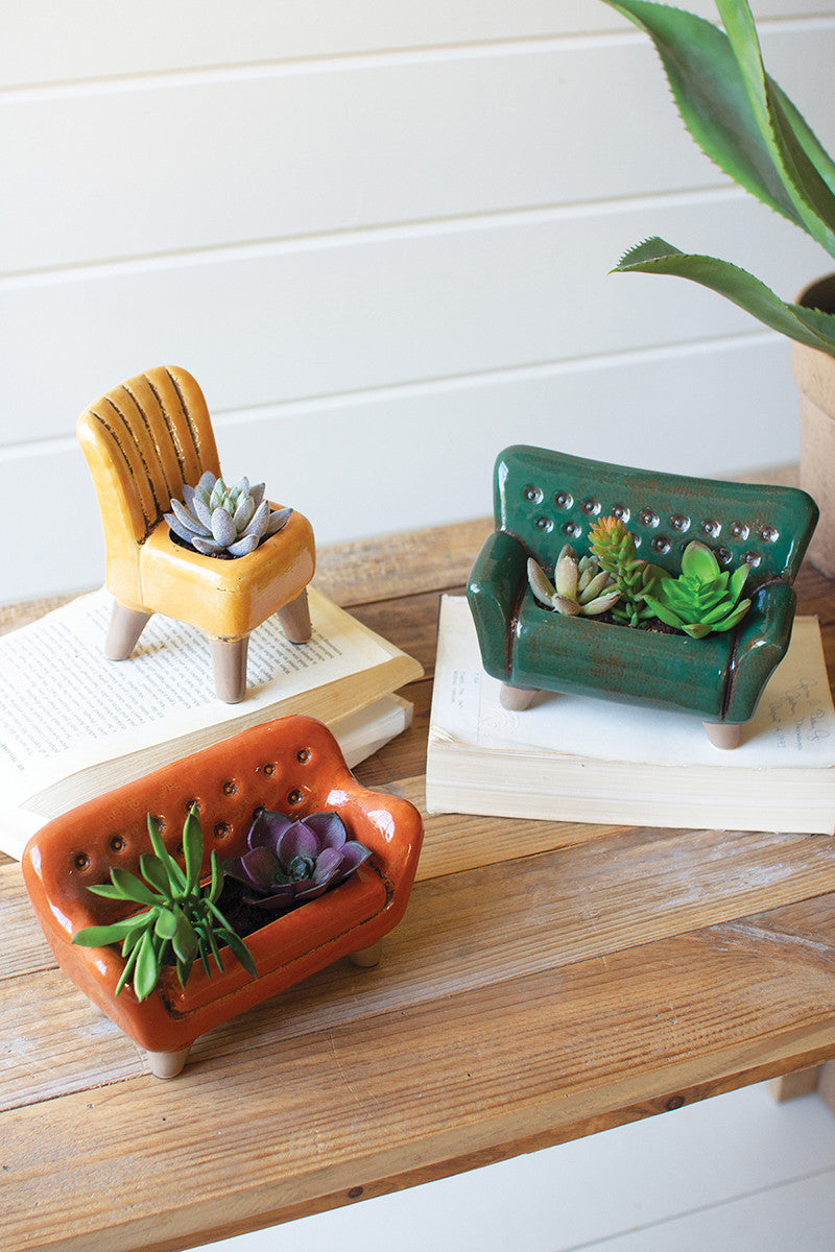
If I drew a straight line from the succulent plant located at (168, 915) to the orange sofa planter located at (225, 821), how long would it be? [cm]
8.3 cm
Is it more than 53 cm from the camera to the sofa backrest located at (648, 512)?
yes
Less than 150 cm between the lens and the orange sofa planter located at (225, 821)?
yes
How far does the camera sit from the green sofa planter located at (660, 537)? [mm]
913 mm
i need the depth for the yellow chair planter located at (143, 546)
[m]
0.883 m
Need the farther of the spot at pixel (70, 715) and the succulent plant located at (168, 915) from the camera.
the spot at pixel (70, 715)
